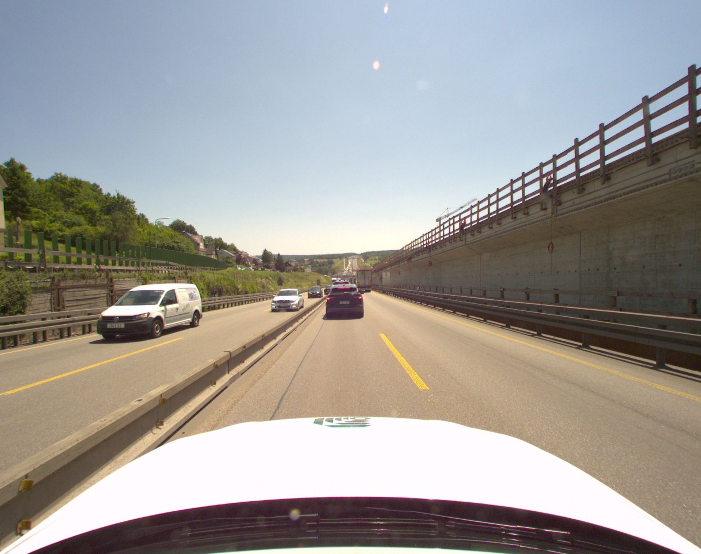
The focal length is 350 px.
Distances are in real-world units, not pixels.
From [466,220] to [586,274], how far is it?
1046cm

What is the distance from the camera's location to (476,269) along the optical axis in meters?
24.6

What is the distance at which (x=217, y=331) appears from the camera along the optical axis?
41.1 ft

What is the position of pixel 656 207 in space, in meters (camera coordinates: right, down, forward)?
(8.58, -1.91, 10.23)

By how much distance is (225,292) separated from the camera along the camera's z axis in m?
32.4

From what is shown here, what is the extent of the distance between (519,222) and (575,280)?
11.9 feet

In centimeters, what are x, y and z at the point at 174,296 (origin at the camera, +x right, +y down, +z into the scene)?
(-655, 73, 1265)

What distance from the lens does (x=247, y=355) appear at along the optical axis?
6807 mm

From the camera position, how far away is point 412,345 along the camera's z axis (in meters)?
8.78

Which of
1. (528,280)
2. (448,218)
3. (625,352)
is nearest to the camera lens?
(625,352)

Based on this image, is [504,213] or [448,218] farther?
[448,218]

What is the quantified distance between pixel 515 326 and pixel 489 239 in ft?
26.0

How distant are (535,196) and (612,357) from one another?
963 cm

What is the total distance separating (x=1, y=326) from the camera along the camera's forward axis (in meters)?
9.42

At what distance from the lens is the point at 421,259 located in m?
37.7

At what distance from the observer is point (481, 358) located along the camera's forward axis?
7071 millimetres

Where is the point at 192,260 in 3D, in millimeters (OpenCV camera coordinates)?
(-14663, -1480, 31659)

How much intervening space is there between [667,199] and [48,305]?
19.9 m

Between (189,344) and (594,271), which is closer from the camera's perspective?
(189,344)

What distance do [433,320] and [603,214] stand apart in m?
6.59

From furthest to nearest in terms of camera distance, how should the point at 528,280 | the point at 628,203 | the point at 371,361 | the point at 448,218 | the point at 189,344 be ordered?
the point at 448,218, the point at 528,280, the point at 628,203, the point at 189,344, the point at 371,361

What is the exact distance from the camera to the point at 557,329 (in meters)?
11.0

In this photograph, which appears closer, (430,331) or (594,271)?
(430,331)
